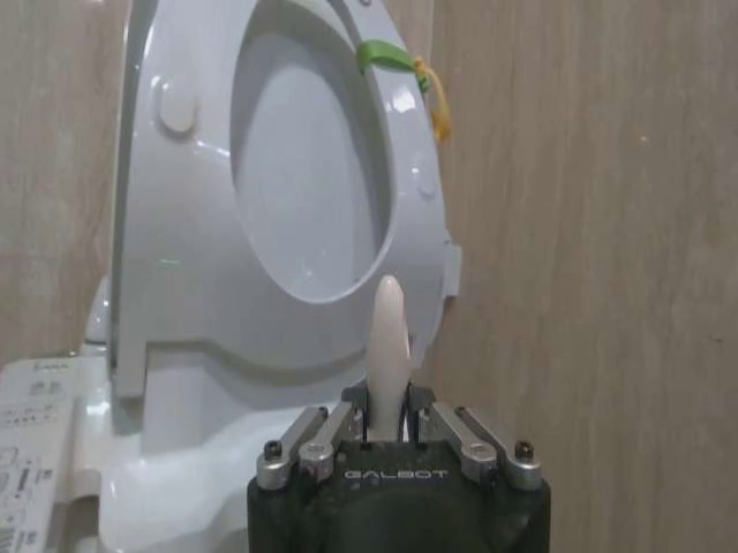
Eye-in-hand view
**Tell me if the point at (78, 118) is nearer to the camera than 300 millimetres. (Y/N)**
N.

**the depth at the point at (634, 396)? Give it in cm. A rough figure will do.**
Depth: 59 centimetres.

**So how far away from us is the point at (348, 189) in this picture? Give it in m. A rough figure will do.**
0.52 metres.

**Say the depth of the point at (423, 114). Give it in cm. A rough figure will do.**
Approximately 52 centimetres.

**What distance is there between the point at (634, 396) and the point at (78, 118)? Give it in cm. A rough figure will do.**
Roughly 94 centimetres in a straight line.

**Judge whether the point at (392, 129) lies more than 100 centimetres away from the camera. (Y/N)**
N.

